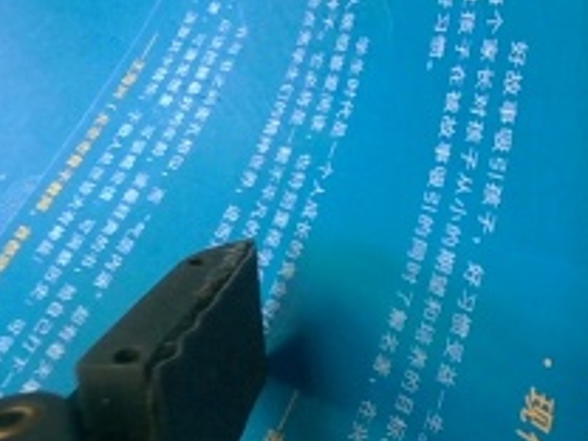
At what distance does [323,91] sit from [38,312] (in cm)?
6.5

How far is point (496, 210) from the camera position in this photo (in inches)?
3.34

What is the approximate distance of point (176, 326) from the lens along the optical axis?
7.2 centimetres

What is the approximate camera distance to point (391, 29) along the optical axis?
0.106 metres

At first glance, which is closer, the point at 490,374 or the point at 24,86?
the point at 490,374

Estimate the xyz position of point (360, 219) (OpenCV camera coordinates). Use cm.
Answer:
(1.1, 0.0, 9.6)

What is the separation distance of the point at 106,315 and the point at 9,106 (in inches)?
2.75

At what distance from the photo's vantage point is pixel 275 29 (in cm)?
12.4

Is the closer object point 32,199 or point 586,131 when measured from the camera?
point 586,131

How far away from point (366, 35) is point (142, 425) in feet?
0.244

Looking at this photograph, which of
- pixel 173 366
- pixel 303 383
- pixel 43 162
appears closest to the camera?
pixel 173 366

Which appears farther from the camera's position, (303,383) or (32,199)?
(32,199)

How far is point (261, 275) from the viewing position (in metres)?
0.101

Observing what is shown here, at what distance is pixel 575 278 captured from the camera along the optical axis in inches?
3.00

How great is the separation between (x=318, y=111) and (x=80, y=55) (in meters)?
0.071

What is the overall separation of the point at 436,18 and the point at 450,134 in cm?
2.2

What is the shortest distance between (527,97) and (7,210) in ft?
0.350

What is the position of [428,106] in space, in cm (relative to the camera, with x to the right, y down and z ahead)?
(2.2, -1.8, 9.6)

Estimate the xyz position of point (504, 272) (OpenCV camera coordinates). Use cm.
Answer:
(2.9, 0.7, 8.1)

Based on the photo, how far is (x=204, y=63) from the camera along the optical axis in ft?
0.430

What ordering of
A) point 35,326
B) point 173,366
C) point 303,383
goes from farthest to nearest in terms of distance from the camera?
point 35,326, point 303,383, point 173,366

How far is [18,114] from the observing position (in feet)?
0.505

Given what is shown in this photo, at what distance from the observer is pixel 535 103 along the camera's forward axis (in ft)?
0.286
